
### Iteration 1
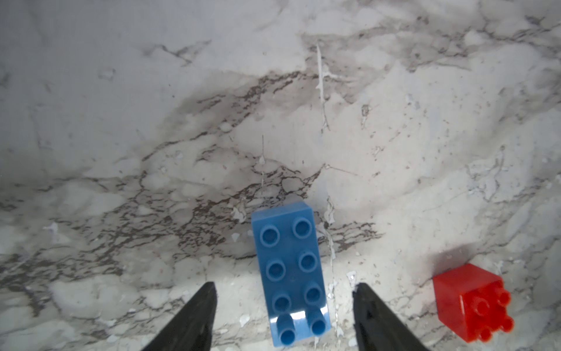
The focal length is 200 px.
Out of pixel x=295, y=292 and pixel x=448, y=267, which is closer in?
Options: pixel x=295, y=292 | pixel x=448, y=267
pixel x=295, y=292

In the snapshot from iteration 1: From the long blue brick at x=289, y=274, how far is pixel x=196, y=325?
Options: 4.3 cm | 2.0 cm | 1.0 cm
4.3 cm

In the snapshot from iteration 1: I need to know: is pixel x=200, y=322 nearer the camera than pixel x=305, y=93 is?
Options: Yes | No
Yes


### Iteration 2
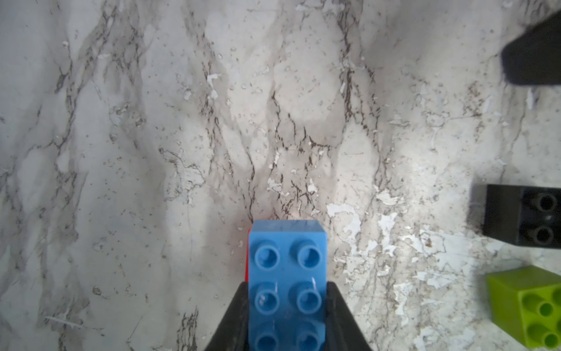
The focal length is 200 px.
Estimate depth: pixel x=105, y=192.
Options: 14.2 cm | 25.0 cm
14.2 cm


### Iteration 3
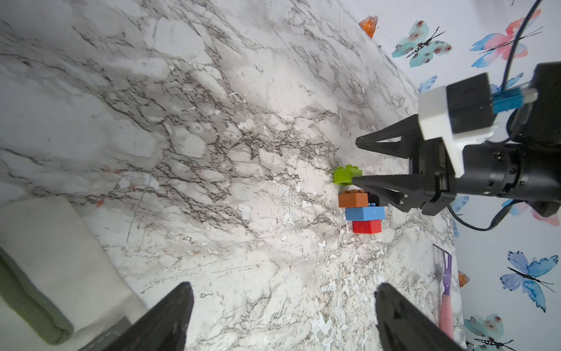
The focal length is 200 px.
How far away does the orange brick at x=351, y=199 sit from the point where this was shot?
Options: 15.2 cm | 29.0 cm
29.0 cm

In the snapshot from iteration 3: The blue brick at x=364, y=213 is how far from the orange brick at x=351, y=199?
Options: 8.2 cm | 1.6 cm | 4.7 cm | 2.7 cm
2.7 cm

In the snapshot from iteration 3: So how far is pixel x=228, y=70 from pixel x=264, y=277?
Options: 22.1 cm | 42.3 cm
22.1 cm

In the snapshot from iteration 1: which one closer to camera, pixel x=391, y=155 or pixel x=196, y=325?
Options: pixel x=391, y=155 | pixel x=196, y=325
pixel x=196, y=325

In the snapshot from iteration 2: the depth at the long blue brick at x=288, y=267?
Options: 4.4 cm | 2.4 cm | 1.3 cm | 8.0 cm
8.0 cm

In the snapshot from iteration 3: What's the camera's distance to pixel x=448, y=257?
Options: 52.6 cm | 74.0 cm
52.6 cm

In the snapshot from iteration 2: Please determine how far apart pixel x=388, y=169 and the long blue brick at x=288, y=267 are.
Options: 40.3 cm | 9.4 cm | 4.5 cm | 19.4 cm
9.4 cm

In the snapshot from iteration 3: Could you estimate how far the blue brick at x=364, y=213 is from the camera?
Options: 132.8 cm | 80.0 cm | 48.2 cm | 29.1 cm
29.1 cm

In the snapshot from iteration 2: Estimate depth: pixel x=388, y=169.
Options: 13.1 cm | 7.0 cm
13.1 cm

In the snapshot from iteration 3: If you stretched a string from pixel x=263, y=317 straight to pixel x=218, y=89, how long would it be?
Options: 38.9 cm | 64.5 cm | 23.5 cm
23.5 cm

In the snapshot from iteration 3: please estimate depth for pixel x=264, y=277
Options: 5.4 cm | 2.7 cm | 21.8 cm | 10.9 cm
21.8 cm

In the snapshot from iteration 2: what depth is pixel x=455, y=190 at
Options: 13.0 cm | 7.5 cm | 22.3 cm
13.0 cm

